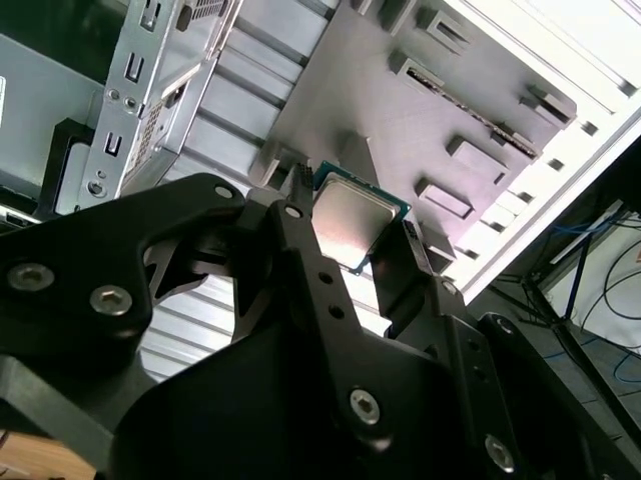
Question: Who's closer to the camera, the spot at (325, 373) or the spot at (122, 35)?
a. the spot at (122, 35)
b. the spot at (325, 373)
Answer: b

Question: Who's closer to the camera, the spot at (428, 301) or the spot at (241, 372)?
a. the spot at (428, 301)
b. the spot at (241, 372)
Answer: b

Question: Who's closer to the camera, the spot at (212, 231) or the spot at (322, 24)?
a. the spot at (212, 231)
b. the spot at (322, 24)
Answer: a

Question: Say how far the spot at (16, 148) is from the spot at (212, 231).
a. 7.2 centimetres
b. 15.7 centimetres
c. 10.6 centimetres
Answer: b

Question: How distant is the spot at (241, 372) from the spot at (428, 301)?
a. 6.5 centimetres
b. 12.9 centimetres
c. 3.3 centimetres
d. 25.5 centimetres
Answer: a

